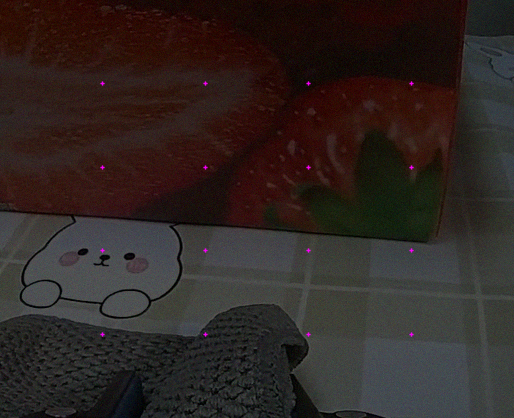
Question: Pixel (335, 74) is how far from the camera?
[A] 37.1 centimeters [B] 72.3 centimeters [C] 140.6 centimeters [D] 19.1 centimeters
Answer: [D]

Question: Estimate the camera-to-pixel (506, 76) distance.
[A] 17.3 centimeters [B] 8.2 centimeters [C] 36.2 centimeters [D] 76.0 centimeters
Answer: [C]

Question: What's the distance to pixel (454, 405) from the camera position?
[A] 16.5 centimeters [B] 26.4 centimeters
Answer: [A]

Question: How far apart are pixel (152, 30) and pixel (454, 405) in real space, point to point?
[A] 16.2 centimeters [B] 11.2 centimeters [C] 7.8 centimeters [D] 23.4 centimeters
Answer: [A]

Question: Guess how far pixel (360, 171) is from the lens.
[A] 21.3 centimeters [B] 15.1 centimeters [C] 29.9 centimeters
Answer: [A]

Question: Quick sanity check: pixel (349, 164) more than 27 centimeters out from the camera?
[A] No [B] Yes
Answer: [A]

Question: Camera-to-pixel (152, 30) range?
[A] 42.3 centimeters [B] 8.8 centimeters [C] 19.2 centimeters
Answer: [C]

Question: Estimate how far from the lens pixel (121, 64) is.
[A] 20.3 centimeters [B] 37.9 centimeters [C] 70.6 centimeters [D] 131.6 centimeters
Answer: [A]

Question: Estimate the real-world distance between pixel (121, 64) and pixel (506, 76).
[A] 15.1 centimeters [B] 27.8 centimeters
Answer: [B]

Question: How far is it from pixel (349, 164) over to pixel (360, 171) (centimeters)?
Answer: 0.5 centimeters

